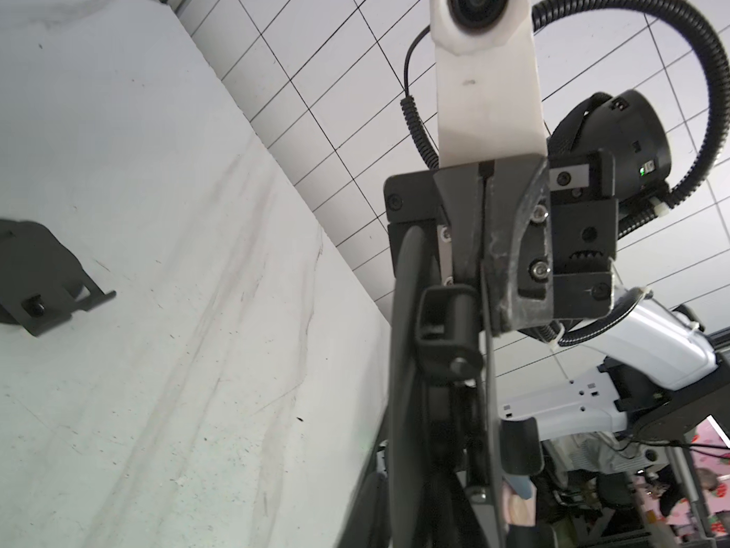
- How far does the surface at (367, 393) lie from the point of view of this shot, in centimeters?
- It's about 58.4 centimeters away.
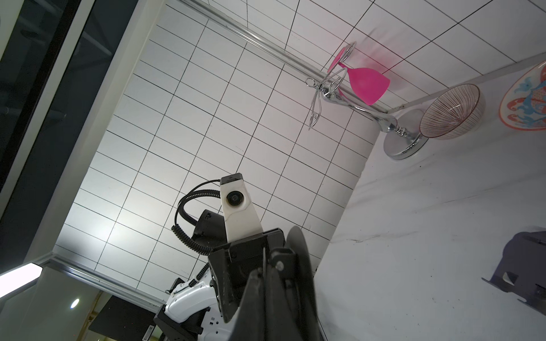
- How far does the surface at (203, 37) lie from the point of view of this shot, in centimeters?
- It's about 73.2 centimeters away.
